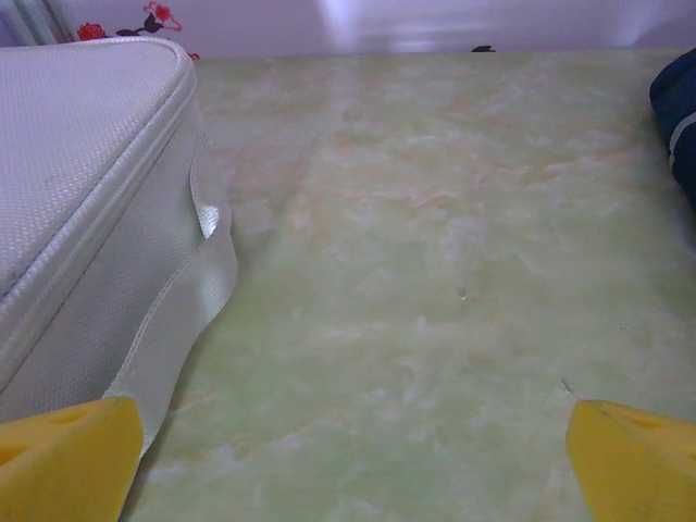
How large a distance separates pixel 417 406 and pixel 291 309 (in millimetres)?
75

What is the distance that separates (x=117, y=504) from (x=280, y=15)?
411mm

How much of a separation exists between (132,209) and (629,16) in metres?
0.46

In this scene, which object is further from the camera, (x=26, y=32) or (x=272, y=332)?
(x=26, y=32)

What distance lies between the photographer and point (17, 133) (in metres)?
0.15

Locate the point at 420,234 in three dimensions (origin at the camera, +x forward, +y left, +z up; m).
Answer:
(0.240, -0.041, 0.015)

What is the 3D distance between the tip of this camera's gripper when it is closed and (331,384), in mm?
90

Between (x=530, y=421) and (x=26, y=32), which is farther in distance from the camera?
(x=26, y=32)

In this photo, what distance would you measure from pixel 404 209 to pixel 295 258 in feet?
0.24

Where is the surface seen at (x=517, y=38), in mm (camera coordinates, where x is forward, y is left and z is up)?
(401, -160, 210)

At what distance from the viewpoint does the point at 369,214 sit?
9.98 inches

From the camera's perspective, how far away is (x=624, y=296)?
8.10 inches

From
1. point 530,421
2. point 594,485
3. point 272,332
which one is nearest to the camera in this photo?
point 594,485

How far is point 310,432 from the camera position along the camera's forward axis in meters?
0.17

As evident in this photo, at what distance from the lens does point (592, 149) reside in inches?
11.38

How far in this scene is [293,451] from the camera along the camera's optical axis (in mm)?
164

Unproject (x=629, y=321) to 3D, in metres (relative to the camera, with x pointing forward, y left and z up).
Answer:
(0.196, -0.130, -0.028)

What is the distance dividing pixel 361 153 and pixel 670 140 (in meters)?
0.20

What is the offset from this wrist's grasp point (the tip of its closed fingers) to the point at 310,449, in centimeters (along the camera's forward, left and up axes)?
(6.9, 1.6, -4.3)

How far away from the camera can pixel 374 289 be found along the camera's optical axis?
8.47 inches

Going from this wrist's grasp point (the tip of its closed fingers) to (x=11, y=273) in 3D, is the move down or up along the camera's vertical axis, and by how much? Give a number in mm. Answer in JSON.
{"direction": "up", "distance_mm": 27}

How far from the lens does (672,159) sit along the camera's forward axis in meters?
0.26

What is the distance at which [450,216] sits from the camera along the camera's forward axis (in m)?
0.25

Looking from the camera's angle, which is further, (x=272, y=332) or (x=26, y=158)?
(x=272, y=332)

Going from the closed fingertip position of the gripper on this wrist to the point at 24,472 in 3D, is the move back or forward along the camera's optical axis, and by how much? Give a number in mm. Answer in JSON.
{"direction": "back", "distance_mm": 32}

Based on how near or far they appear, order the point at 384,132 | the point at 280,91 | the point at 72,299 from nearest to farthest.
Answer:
1. the point at 72,299
2. the point at 384,132
3. the point at 280,91
